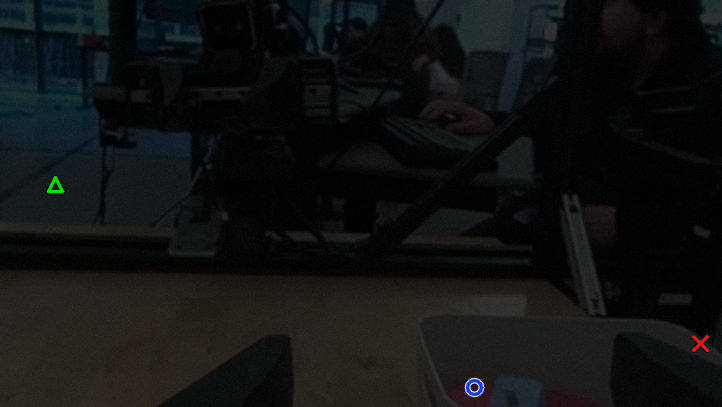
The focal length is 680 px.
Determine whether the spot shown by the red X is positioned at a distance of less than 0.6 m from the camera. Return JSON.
{"answer": true}
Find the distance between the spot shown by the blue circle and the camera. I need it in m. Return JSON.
{"answer_m": 0.449}
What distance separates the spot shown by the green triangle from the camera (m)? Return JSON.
{"answer_m": 3.856}
